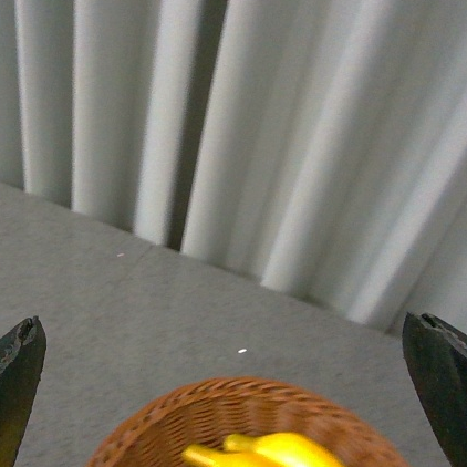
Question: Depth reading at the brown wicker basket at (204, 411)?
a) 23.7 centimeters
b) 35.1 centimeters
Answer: b

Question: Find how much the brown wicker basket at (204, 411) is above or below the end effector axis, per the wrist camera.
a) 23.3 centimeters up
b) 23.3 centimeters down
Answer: b

